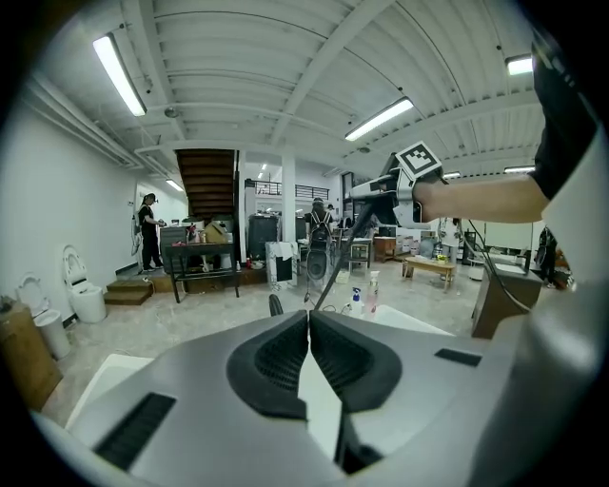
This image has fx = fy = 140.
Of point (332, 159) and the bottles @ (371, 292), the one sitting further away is point (332, 159).
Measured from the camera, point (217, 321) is 1.39 m away.
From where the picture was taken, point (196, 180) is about 2.74 m away.
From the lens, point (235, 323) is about 1.40 m away.
